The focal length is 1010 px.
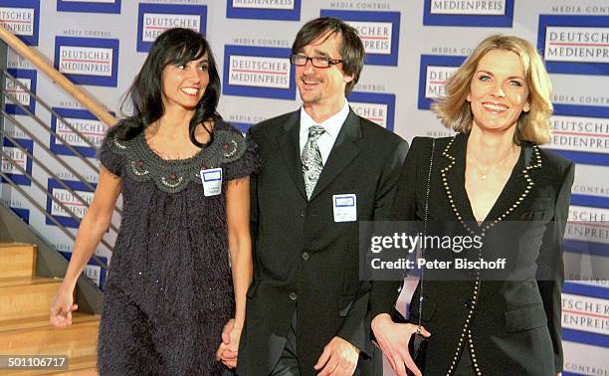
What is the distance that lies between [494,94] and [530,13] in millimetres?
2328

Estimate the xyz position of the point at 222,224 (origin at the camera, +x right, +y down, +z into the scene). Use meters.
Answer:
(-0.30, 0.13, 3.70)

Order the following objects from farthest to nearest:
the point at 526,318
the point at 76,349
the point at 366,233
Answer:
the point at 76,349, the point at 366,233, the point at 526,318

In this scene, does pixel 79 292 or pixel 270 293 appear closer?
pixel 270 293

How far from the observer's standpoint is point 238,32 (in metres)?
6.21

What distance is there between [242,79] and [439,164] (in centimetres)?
330

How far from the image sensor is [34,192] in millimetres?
7145

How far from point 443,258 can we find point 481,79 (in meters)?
0.54

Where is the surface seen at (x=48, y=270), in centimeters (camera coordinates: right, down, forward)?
(-166, 53, 657)

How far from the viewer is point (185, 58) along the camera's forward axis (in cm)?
371

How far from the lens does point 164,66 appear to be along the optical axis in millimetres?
3729

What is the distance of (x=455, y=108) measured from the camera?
3.11 metres

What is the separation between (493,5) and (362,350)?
2432 mm

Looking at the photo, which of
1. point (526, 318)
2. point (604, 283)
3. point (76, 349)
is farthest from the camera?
point (76, 349)

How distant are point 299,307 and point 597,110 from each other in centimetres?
220

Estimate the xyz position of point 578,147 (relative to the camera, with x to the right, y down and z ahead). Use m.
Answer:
(1.37, -0.20, 5.05)

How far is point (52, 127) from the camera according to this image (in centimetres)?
711

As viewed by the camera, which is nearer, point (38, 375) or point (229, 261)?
point (229, 261)

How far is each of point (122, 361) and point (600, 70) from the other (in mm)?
2761

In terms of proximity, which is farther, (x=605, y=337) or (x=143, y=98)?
(x=605, y=337)

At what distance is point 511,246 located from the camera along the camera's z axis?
116 inches

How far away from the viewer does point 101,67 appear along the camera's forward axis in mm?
6820

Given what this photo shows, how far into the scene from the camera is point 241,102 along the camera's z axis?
621cm
